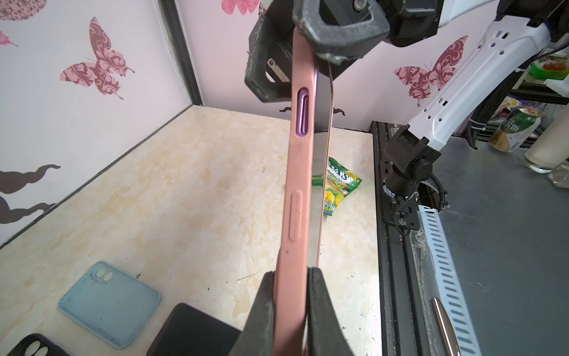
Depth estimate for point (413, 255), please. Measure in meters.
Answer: About 0.374 m.
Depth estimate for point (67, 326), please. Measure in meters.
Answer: Around 0.301 m.
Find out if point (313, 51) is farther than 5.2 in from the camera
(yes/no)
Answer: No
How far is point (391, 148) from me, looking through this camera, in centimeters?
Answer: Roughly 42.1 cm from the viewpoint.
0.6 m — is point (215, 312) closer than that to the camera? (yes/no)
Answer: Yes
